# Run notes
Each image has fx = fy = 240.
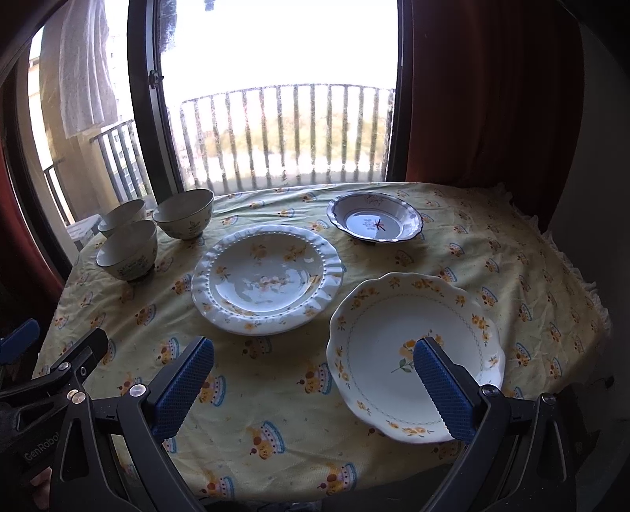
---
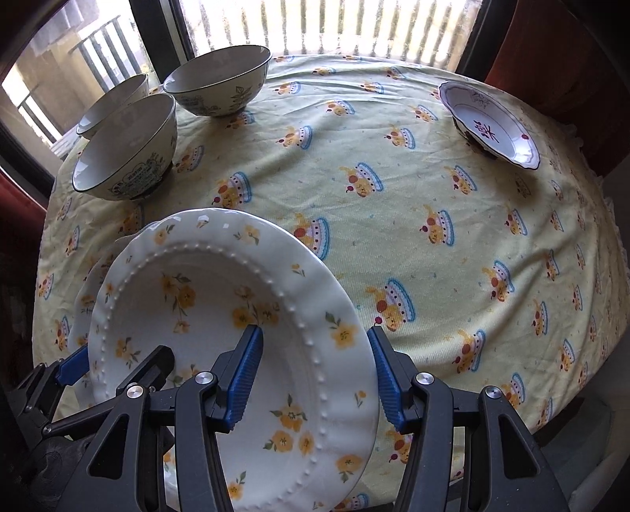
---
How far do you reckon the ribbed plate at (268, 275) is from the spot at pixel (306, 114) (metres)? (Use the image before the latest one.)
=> Straight line: 0.554 m.
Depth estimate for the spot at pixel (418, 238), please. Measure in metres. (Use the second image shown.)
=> I'd estimate 0.189 m.
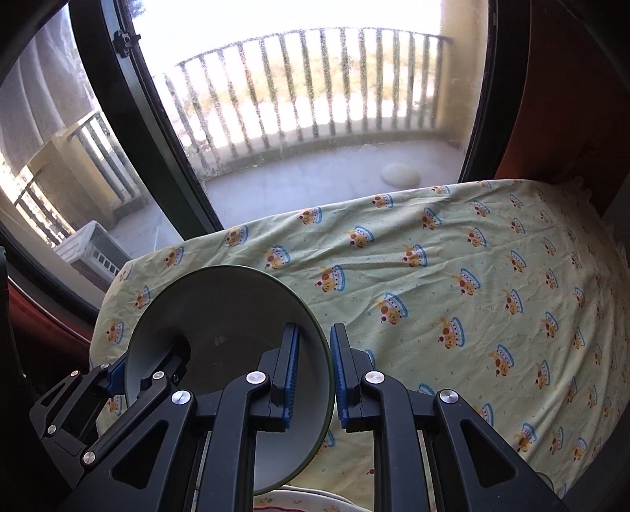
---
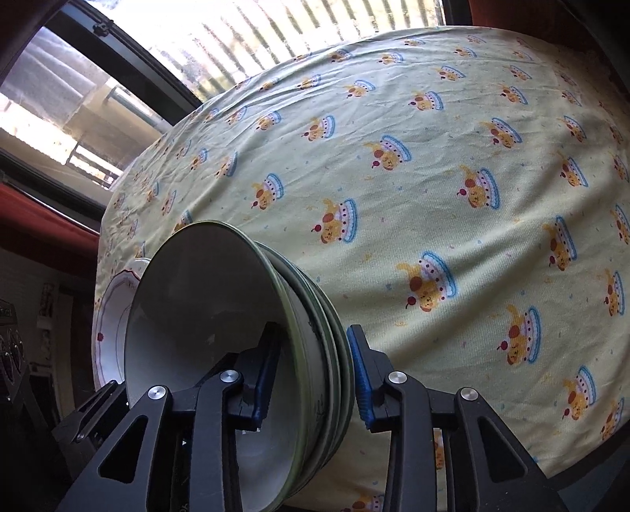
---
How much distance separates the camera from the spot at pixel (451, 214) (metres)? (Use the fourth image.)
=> About 0.147 m from the camera.
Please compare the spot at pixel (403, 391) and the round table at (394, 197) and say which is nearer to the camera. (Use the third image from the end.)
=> Should be the spot at pixel (403, 391).
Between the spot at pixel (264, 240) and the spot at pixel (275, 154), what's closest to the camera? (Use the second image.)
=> The spot at pixel (264, 240) is closer to the camera.
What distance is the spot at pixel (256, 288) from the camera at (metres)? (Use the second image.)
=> 0.118 m or so.
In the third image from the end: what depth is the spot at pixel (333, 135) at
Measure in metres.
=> Approximately 0.223 m.
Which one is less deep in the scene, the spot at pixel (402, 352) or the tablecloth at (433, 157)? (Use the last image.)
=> The spot at pixel (402, 352) sits closer.
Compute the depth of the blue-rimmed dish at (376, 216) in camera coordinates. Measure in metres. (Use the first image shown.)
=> That's 0.456 m.
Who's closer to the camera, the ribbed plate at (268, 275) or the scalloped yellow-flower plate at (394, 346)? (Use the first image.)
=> The nearer one is the scalloped yellow-flower plate.
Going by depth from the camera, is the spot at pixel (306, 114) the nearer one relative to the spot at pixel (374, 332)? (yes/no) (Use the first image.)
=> no
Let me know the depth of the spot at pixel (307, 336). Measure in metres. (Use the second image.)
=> The camera is 0.103 m from the spot at pixel (307, 336).
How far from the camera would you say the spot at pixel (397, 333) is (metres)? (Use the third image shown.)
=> It's roughly 0.250 m from the lens.
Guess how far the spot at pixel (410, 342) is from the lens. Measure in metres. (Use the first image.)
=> Around 0.264 m.
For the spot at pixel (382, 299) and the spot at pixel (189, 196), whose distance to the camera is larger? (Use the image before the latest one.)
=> The spot at pixel (189, 196) sits farther back.
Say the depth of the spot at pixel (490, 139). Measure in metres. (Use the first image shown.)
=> Depth: 0.439 m.
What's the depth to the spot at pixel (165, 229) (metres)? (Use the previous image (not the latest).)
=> 1.475 m, roughly.
